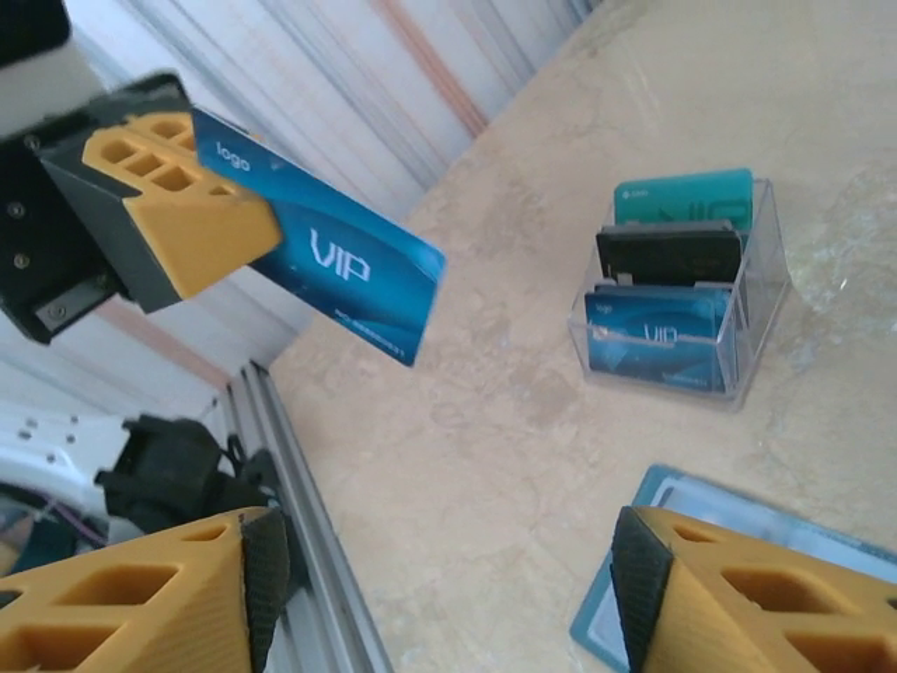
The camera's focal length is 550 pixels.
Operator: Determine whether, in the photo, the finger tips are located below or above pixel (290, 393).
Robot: below
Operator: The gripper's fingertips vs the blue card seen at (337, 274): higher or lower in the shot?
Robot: lower
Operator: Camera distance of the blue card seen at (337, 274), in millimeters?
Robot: roughly 166 mm
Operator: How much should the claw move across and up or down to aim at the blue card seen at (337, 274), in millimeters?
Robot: left 34 mm; up 13 mm
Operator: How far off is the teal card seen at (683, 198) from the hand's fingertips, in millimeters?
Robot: roughly 307 mm
